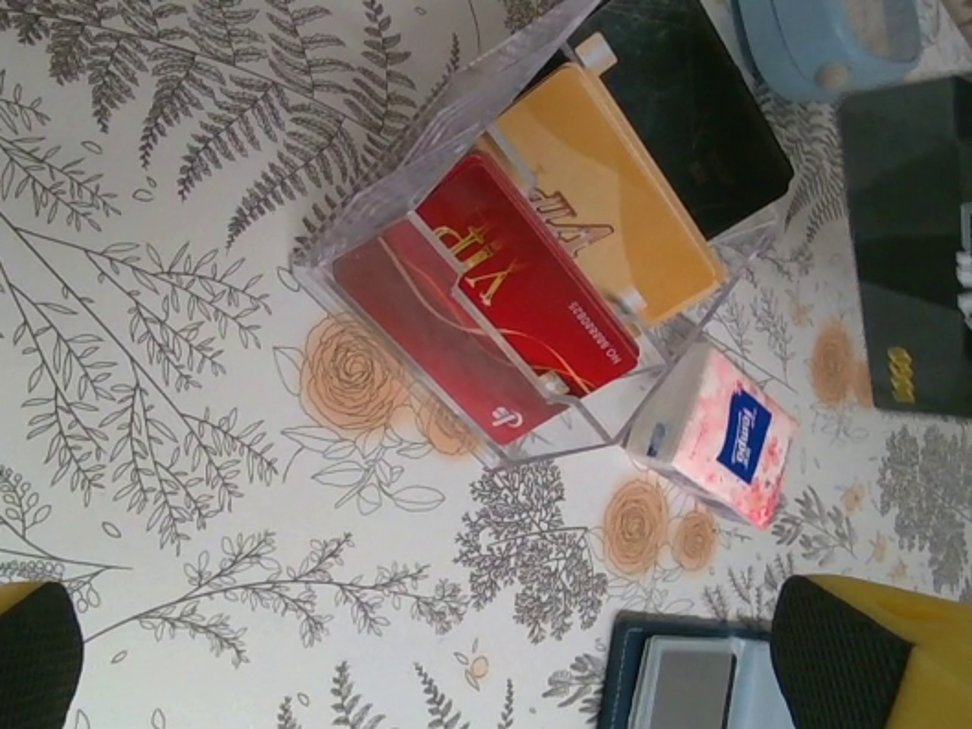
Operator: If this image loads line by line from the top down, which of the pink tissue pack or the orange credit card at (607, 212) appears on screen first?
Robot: the orange credit card
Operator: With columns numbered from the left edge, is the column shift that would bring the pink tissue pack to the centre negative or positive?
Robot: negative
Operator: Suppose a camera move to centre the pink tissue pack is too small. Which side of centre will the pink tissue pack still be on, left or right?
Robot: right
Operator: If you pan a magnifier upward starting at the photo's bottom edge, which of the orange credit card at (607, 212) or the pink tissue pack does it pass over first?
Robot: the pink tissue pack
